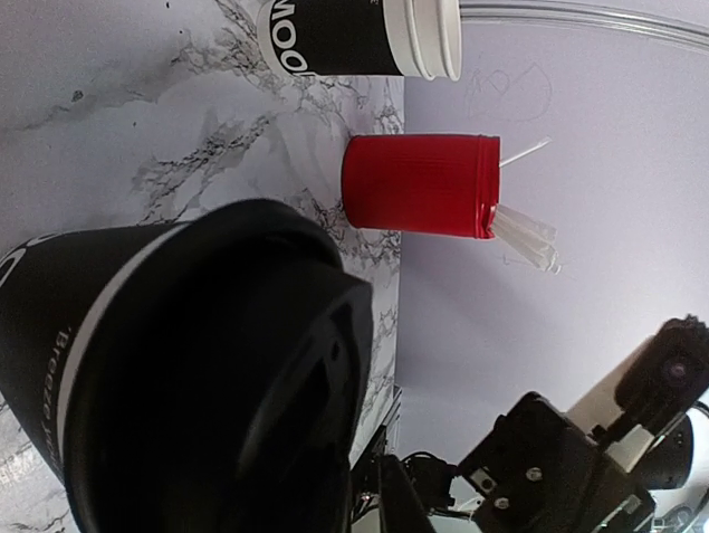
Tell me which of pixel (209, 101) and pixel (351, 188) sits nearer to the lens. Answer: pixel (209, 101)
Tell me which of pixel (380, 415) and pixel (371, 250) sits nearer to the lens. Answer: pixel (371, 250)
Tell me which of pixel (143, 222) and pixel (498, 325) sits nearer to the lens. Answer: pixel (143, 222)
Work out how far pixel (160, 217) is from the camera's viewpoint. Report lengths in m. Number only. Answer: 0.17
Now find how far pixel (160, 217) is from pixel (143, 222). Report lengths in m. Number only. Answer: 0.01
